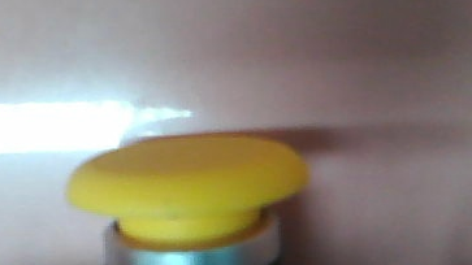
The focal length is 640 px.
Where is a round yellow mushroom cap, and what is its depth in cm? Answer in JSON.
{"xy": [180, 191], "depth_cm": 8.9}
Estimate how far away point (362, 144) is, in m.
0.126
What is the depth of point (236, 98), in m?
0.124
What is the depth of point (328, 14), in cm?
12.2
